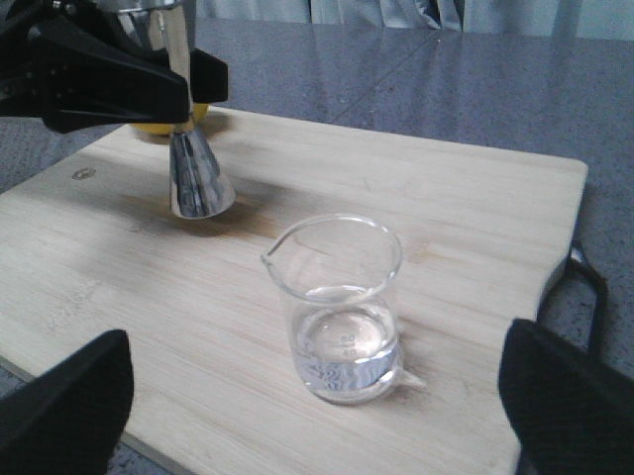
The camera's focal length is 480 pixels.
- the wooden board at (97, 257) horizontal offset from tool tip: 0.13 m to the left.
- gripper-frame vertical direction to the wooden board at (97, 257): Down.
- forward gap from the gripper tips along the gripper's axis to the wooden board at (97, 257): 0.16 m.
